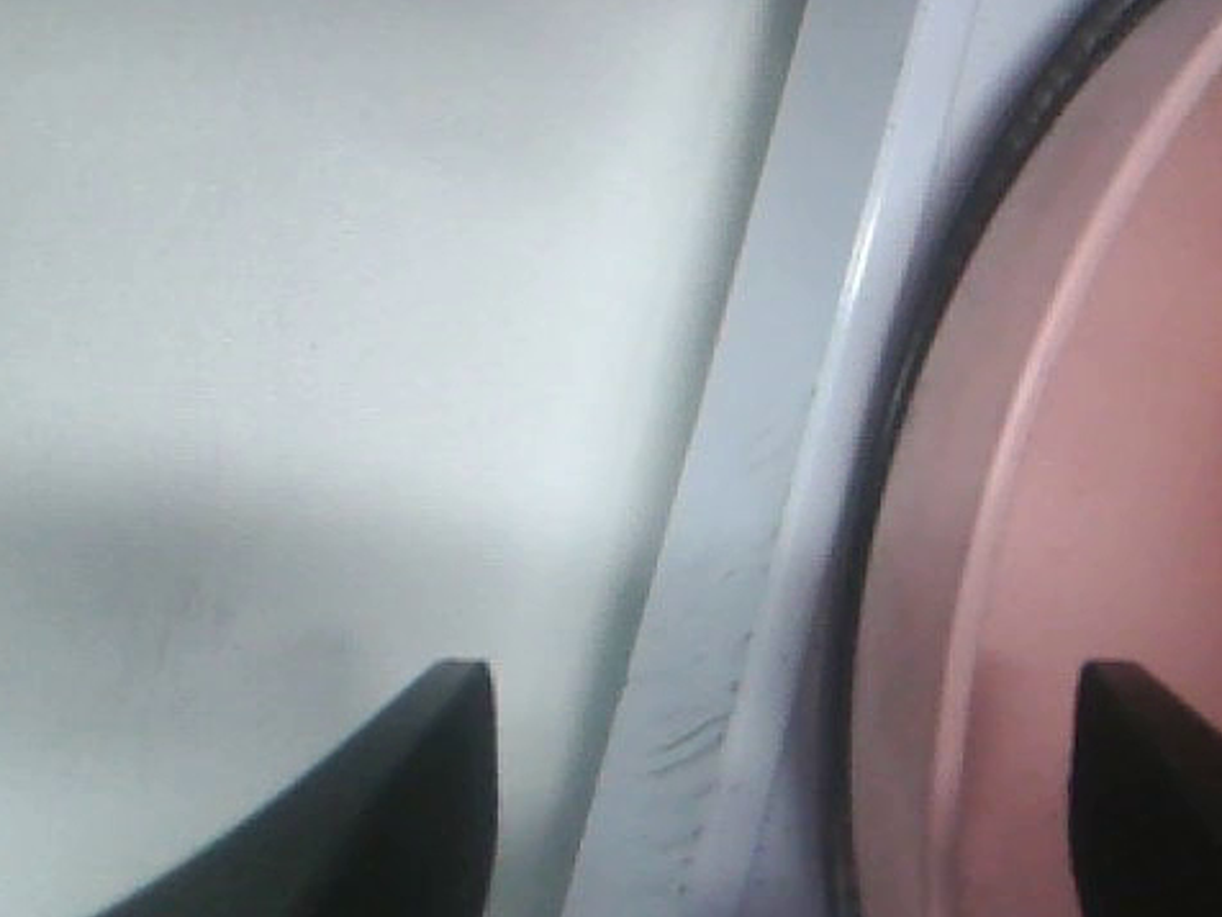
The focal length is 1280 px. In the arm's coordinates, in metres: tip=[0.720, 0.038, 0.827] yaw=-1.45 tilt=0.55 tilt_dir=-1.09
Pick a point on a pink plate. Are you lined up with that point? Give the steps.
Pink plate: pixel (1066, 504)
Where the gripper would land: (519, 550)
Offset right in the image ≈ 0.059 m
Offset up in the image ≈ 0.011 m
Image right, in the arm's axes = (cos(yaw), sin(yaw)) = (cos(-1.45), sin(-1.45)) = (0.121, -0.993)
Image up, in the arm's axes = (-sin(yaw), cos(yaw)) = (0.993, 0.121)
Move = offset right · image right + offset up · image up = 0.059 · (0.121, -0.993) + 0.011 · (0.993, 0.121) = (0.018, -0.057) m
Goal = tip + move = (0.720, 0.038) + (0.018, -0.057) = (0.738, -0.019) m
Length of the move = √(0.018² + (-0.057)²) = 0.060 m
Lined up (within 0.02 m)? 0.060 ≥ 0.02, so no
